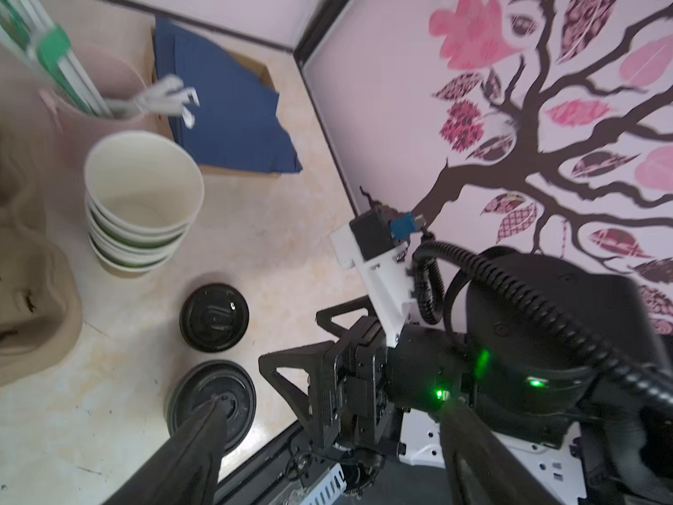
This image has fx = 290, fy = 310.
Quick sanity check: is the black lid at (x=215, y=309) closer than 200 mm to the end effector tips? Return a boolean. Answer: False
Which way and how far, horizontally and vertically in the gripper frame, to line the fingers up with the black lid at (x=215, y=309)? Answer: 164 mm to the left, 175 mm down
